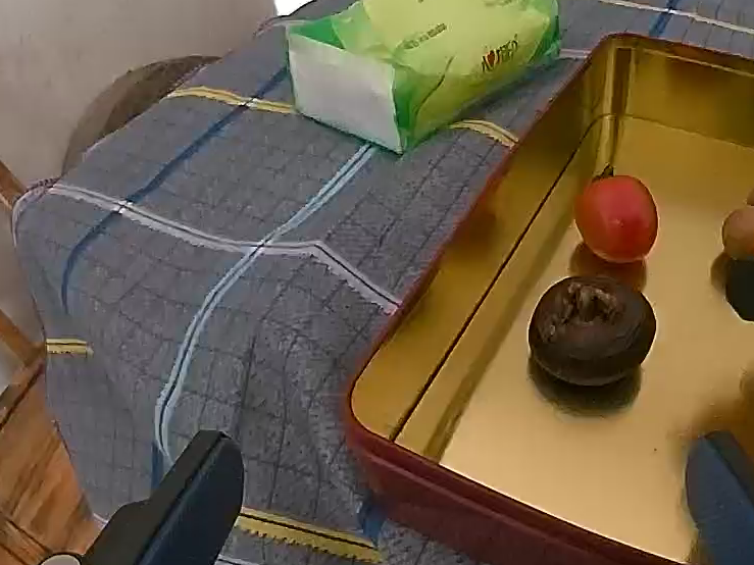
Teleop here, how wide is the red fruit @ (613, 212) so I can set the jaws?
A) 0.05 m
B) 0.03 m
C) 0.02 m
B)
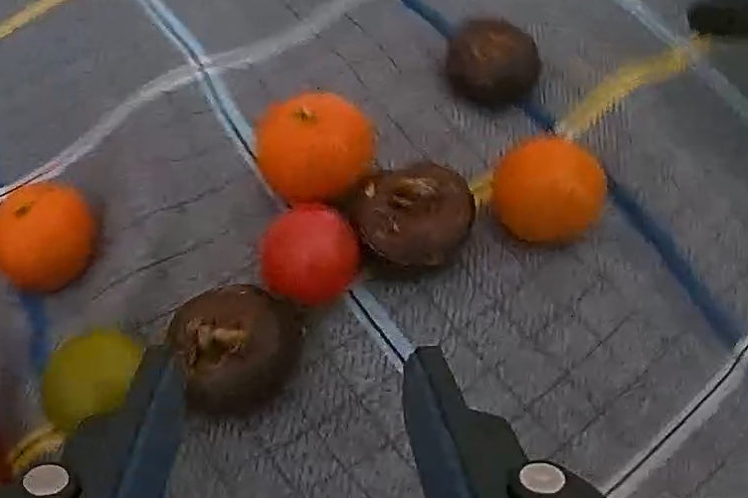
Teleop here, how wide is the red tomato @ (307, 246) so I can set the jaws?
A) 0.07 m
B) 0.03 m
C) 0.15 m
B)
